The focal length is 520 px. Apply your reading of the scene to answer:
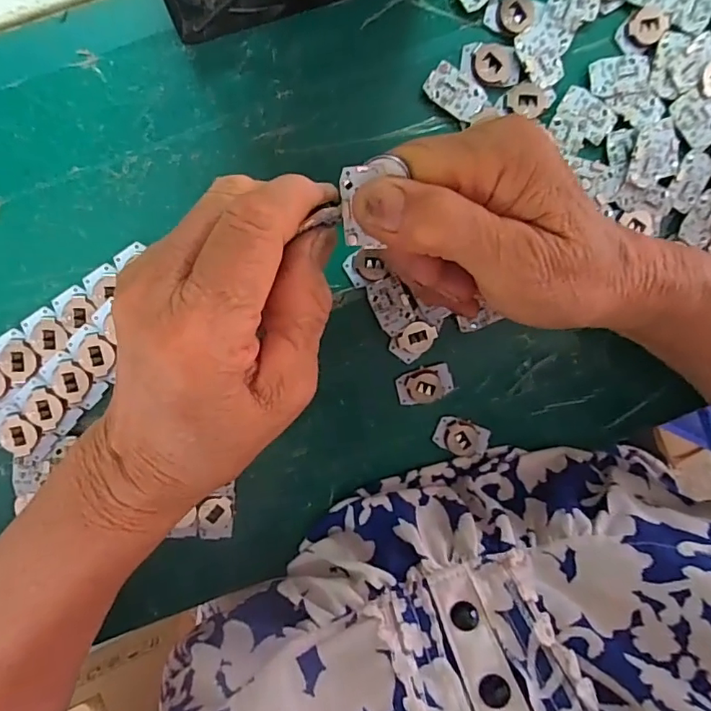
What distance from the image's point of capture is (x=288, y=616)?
25.4 cm

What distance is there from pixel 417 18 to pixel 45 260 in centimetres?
21.3

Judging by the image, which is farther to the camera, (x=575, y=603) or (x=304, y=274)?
(x=575, y=603)

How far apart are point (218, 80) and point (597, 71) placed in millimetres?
186

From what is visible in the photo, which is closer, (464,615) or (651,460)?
(464,615)

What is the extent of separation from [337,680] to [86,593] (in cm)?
10.7

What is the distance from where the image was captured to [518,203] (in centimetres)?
17.4

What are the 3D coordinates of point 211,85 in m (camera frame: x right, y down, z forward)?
(-0.069, -0.128, 0.230)

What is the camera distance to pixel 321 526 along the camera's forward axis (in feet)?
0.952

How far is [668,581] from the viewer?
0.216 m

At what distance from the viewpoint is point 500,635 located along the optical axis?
0.228m

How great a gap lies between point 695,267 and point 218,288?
0.614ft

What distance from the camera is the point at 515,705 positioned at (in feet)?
0.683

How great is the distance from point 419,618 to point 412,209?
0.174m

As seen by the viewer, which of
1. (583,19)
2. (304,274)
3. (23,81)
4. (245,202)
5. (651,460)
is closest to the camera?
(245,202)

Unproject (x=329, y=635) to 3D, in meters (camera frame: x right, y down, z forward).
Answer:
(-0.013, 0.122, 0.235)

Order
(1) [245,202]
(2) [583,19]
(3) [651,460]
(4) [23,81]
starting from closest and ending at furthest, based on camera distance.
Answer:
(1) [245,202], (4) [23,81], (2) [583,19], (3) [651,460]

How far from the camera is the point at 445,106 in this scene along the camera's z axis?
247 mm

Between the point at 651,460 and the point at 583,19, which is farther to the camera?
the point at 651,460

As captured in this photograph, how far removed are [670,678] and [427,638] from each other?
8.6 cm

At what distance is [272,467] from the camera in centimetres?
27.6

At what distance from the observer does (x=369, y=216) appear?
0.176 m

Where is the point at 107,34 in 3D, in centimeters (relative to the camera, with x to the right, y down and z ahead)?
(-11.4, -14.7, 21.8)
